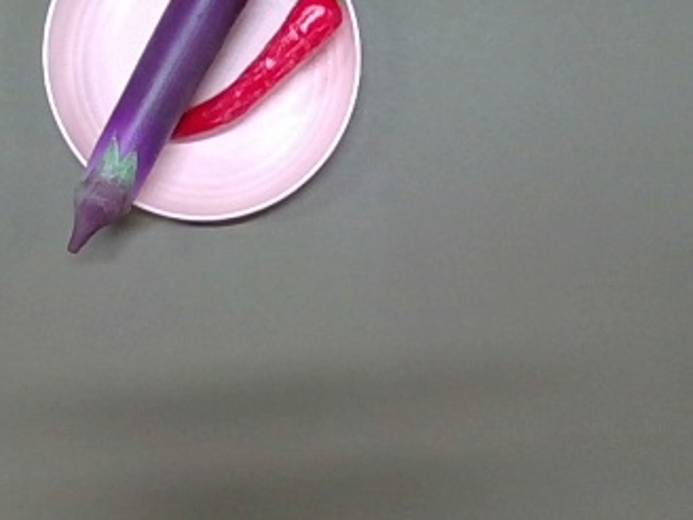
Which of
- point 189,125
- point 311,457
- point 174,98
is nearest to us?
point 174,98

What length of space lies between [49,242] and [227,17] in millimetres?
187

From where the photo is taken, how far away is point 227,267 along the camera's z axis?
0.546 meters

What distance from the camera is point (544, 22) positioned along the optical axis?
1.808ft

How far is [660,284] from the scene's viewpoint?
568mm

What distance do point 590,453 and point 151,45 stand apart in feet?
1.295

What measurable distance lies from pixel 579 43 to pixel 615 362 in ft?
0.694

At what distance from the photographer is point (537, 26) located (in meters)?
0.551

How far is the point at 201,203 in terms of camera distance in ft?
1.728

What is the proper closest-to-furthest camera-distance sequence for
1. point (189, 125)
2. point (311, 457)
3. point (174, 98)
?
point (174, 98)
point (189, 125)
point (311, 457)

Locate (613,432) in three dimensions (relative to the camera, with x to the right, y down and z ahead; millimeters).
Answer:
(183, 119, 573)

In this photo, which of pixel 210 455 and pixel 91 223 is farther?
pixel 210 455

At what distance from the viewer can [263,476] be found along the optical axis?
21.93 inches

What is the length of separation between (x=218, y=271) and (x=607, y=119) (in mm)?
273

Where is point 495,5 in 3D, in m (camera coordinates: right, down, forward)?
(0.093, -0.162, 0.548)

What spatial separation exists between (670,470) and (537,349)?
0.128 metres

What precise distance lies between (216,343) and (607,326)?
264 mm

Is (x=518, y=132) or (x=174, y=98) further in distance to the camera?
(x=518, y=132)

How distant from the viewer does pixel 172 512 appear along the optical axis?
0.554 meters

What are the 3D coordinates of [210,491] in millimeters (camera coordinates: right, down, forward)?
(-95, 161, 555)

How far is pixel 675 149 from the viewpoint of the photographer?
56.3 cm

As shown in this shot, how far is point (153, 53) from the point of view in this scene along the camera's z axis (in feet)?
1.578
